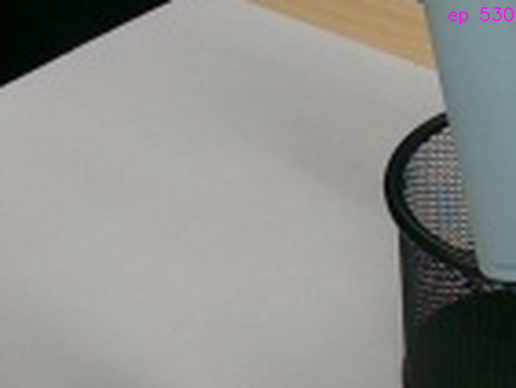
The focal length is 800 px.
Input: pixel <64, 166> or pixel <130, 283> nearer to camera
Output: Pixel <130, 283>.
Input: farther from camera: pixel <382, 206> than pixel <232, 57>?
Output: Nope.
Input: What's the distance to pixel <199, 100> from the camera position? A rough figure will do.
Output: 0.49 meters.
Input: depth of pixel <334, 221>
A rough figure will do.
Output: 0.38 meters.
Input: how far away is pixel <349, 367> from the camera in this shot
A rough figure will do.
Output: 0.31 meters.
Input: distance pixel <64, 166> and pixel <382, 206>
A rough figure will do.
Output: 0.18 meters.
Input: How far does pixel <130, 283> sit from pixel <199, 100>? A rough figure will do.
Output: 0.15 meters.
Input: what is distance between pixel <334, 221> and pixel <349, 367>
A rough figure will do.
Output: 0.09 meters.
